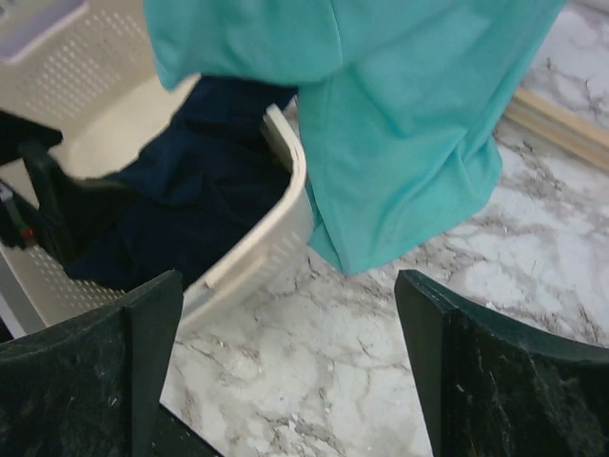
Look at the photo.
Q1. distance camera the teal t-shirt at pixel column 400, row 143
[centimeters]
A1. About 44.3 cm.

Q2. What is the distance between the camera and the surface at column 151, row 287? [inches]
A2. The camera is 4.8 in from the surface at column 151, row 287.

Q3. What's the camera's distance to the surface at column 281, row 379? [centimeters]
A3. The camera is 43.5 cm from the surface at column 281, row 379.

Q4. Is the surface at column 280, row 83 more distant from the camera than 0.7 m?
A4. No.

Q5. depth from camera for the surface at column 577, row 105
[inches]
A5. Its depth is about 18.0 in.

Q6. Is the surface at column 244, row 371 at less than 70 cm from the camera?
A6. Yes.

